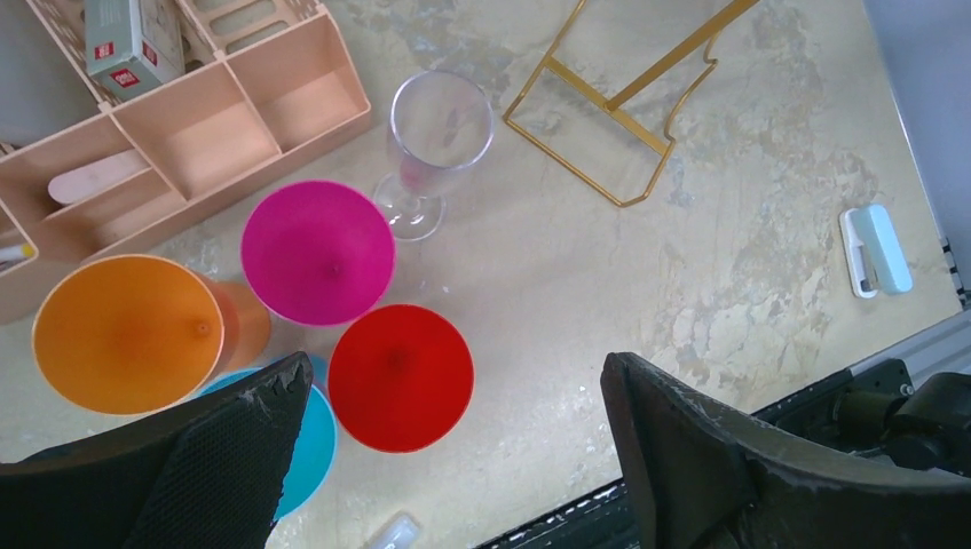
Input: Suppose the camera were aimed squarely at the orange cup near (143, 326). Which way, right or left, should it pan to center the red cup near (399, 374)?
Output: right
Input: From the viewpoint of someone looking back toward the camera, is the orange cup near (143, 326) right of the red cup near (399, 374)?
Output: yes
